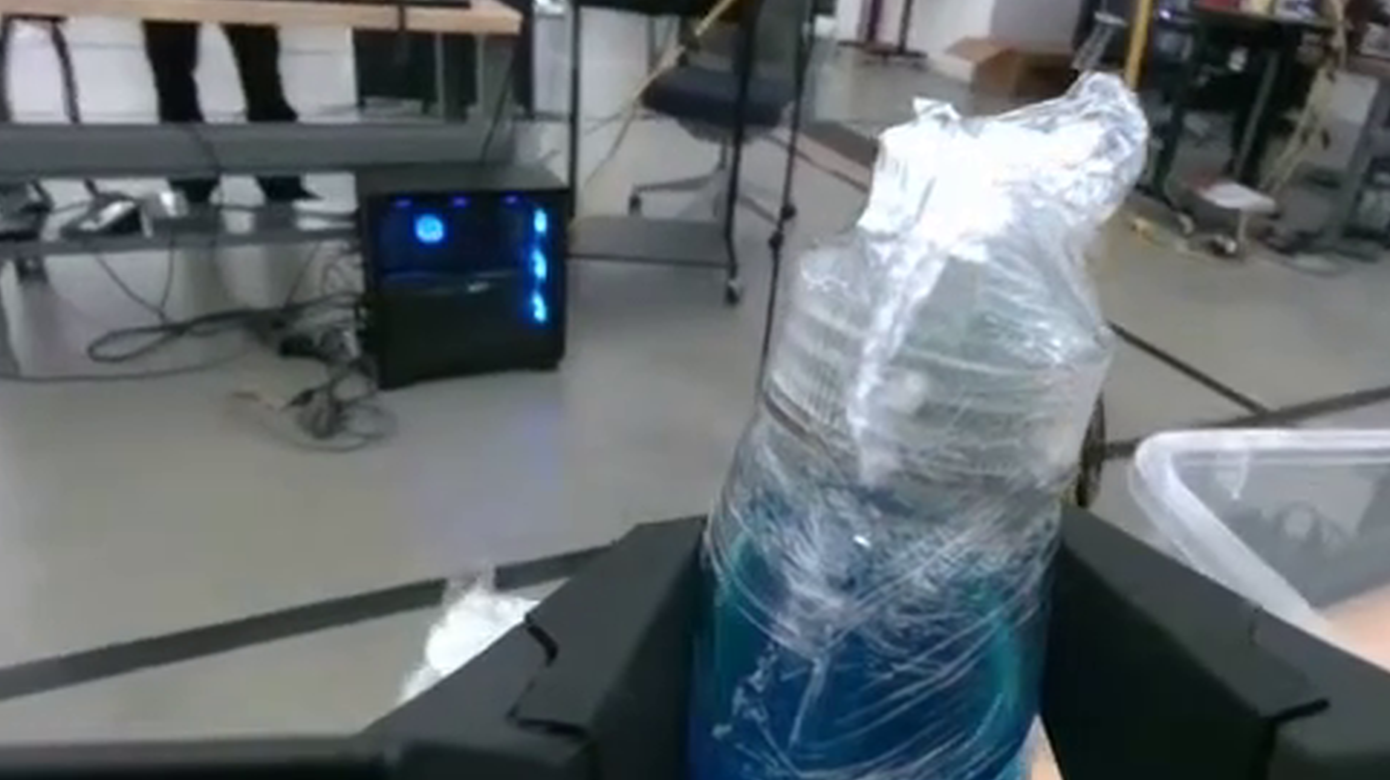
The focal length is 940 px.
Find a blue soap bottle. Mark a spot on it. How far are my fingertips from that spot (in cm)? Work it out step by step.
Where the fingertips would meet: at (848, 531), depth ≈ 11.0 cm
Blue soap bottle: at (914, 521), depth ≈ 7.8 cm
Ahead = object depth - fingertip depth = 7.8 - 11.0 = -3.2 cm
Right of the fingertips ≈ 0.3 cm
Down from the fingertips ≈ -0.6 cm
Straight-line distance = √(ahead² + right² + down²) = √((-3.2)² + 0.3² + (-0.6)²) = 3.3 cm
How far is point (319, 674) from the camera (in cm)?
141.9
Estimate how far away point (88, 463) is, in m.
1.833
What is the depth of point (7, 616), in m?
1.453
